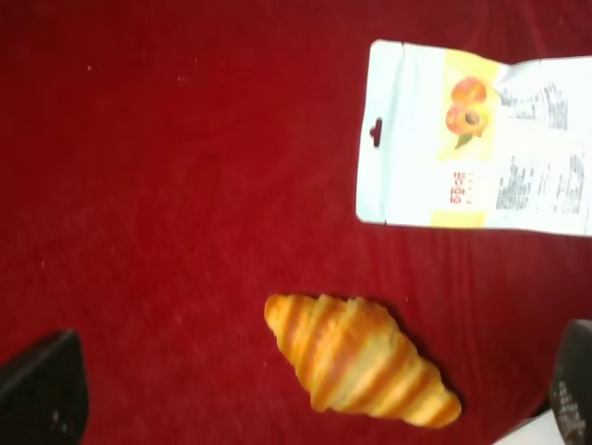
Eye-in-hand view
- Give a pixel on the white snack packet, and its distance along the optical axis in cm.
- (478,138), 41.5 cm
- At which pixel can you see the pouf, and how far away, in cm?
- not in this picture
